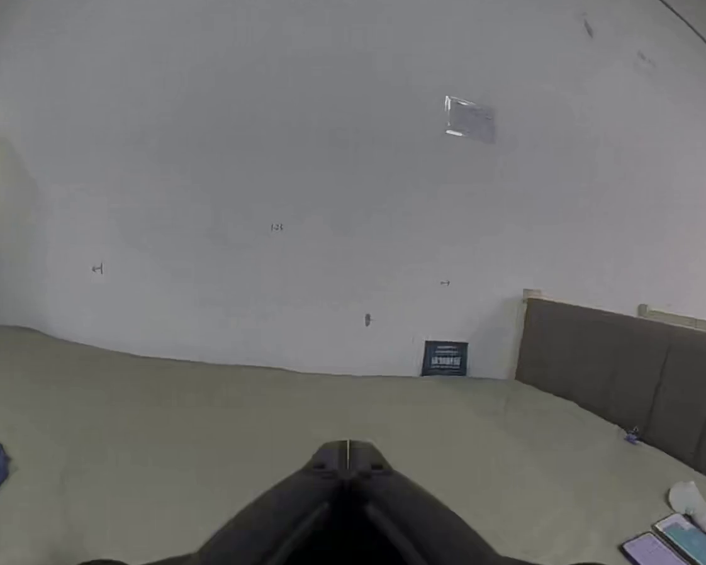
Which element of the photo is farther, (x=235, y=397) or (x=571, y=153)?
(x=571, y=153)

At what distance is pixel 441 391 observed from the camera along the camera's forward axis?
103.0cm

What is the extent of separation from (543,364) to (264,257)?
98.6cm

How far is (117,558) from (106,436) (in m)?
0.30

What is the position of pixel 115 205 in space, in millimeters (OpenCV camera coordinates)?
(-825, -272, 1052)

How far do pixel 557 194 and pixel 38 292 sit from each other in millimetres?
2099

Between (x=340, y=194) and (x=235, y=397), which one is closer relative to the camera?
(x=235, y=397)

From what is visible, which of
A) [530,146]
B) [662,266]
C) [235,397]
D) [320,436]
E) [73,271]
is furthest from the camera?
[662,266]

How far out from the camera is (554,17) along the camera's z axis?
1282 mm

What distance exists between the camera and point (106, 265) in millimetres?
1057

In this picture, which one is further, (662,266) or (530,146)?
(662,266)

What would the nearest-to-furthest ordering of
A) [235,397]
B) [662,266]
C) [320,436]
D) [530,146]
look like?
[320,436] < [235,397] < [530,146] < [662,266]

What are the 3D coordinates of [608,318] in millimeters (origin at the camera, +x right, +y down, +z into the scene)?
(697, 94, 813)

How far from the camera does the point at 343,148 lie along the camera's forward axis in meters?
1.17

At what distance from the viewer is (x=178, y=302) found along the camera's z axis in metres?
1.10

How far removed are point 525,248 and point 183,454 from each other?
1308 millimetres

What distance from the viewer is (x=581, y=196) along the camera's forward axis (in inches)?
52.49

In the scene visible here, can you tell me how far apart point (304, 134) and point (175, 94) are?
501 mm

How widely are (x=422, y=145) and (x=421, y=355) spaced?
752mm

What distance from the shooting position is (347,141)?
116.8cm

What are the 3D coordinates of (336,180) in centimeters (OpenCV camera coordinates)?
(-5.6, -34.3, 117.0)

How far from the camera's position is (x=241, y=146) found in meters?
1.11

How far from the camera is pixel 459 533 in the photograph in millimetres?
61
